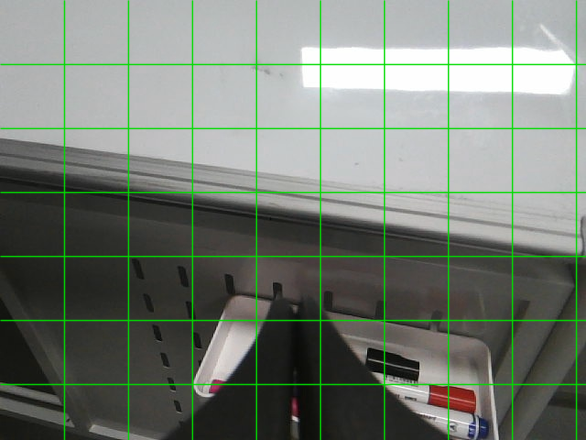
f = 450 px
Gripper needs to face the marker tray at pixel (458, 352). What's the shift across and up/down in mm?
right: 125 mm, down: 151 mm
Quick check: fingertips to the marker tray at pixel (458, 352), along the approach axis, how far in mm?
183 mm
